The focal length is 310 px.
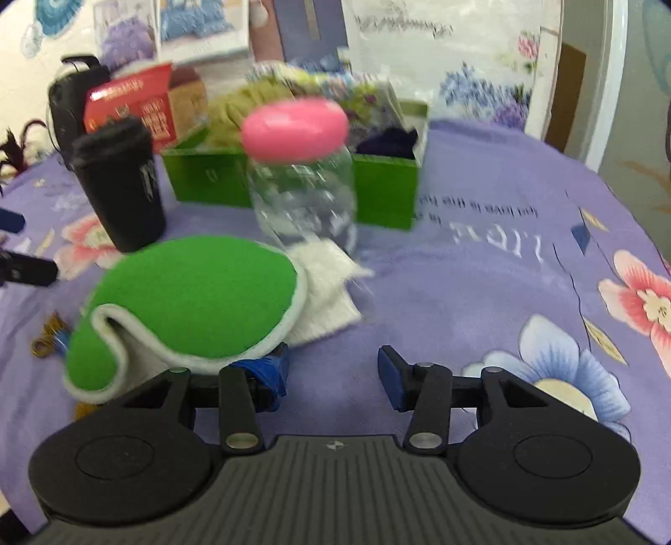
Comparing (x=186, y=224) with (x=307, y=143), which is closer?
(x=307, y=143)

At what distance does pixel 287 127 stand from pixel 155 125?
41.8 centimetres

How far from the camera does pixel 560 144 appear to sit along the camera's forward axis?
0.425 m

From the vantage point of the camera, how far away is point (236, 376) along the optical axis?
8.3cm

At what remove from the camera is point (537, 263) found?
23.9 cm

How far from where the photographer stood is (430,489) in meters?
0.043

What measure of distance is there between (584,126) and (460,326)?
0.519m

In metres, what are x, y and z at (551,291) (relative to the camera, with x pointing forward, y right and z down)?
(0.215, 0.177, 0.015)

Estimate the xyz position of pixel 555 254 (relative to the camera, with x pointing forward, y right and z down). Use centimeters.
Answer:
(24.7, 21.0, -1.8)

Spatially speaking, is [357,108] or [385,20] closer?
[357,108]

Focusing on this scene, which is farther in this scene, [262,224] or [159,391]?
[262,224]

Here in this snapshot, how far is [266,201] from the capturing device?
0.612 ft

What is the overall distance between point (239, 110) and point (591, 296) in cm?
36.4

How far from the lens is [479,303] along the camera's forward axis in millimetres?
206

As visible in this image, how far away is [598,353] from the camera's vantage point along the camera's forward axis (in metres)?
0.165

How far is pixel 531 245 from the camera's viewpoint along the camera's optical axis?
0.834 feet

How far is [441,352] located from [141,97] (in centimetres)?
55.2

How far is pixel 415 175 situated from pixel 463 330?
0.403ft

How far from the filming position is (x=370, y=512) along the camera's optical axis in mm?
39

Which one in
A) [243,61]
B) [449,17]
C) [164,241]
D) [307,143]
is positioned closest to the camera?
[307,143]

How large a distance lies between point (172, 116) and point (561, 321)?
0.565 m

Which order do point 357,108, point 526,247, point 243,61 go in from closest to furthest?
point 526,247
point 357,108
point 243,61

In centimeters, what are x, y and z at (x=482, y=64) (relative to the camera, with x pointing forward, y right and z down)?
(36.9, 22.7, -32.6)
